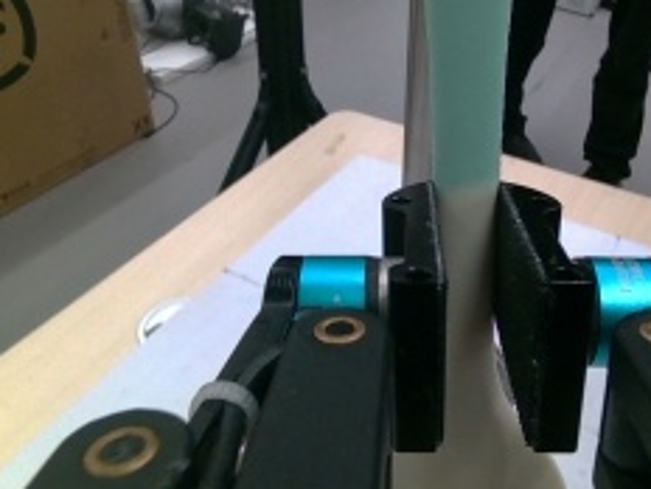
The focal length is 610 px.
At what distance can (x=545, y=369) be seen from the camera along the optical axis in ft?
0.249

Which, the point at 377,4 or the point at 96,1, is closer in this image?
the point at 96,1

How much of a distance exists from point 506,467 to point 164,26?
8.245ft

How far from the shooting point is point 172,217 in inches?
63.28

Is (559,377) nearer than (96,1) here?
Yes

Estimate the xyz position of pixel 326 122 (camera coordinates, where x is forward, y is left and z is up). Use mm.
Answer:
(689, -4, 139)

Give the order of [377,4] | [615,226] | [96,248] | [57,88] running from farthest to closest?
1. [377,4]
2. [57,88]
3. [96,248]
4. [615,226]

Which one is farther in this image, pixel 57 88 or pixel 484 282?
pixel 57 88

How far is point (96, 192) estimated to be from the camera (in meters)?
1.705

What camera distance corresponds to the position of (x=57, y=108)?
1642 mm

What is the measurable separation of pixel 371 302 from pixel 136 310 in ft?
1.339

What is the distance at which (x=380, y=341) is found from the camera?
0.067 meters

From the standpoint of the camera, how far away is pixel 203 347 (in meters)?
0.420

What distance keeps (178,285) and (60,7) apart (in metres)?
1.330

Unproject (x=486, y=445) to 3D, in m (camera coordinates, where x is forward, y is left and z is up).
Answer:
(0.096, -0.026, -0.032)

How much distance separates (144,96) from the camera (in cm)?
186.7

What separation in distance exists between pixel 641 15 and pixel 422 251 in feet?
4.752

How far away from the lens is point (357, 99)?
6.934 feet

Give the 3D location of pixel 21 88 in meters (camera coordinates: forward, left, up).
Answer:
(1.538, 0.719, 0.375)

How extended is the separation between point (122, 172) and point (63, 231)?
27.3cm

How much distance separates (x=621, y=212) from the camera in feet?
1.741

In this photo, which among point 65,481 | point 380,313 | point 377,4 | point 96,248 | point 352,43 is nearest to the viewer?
point 65,481

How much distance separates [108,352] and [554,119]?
6.123ft
